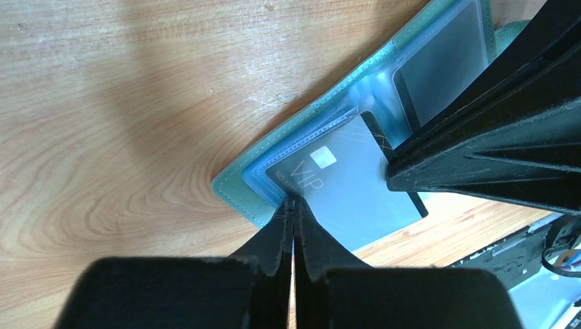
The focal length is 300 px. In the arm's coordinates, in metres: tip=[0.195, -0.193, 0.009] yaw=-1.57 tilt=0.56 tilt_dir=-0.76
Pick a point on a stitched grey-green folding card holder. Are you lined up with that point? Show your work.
Stitched grey-green folding card holder: at (231, 188)
Going straight down, the gripper lands at: (287, 195)
Error right in the picture ≈ -0.030 m
Error up in the picture ≈ 0.013 m
Picture right, in the arm's axes = (cos(yaw), sin(yaw)) = (cos(-1.57), sin(-1.57)) = (0.001, -1.000)
Picture up, in the arm's axes = (-sin(yaw), cos(yaw)) = (1.000, 0.001)
Move = error right · picture right + error up · picture up = -0.030 · (0.001, -1.000) + 0.013 · (1.000, 0.001) = (0.013, 0.030) m
New position = tip + move = (0.195, -0.193) + (0.013, 0.030) = (0.208, -0.163) m
Distance to move = √(0.013² + 0.030²) = 0.033 m
Lined up (within 0.02 m)? 0.033 ≥ 0.02, so no
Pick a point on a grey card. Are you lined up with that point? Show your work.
Grey card: at (334, 171)
Going straight down, the gripper lands at: (287, 195)
Error right in the picture ≈ 0.017 m
Error up in the picture ≈ 0.018 m
Picture right, in the arm's axes = (cos(yaw), sin(yaw)) = (cos(-1.57), sin(-1.57)) = (0.001, -1.000)
Picture up, in the arm's axes = (-sin(yaw), cos(yaw)) = (1.000, 0.001)
Move = error right · picture right + error up · picture up = 0.017 · (0.001, -1.000) + 0.018 · (1.000, 0.001) = (0.018, -0.017) m
New position = tip + move = (0.195, -0.193) + (0.018, -0.017) = (0.213, -0.210) m
Distance to move = √(0.018² + (-0.017)²) = 0.025 m
Lined up (within 0.02 m)? 0.025 ≥ 0.02, so no
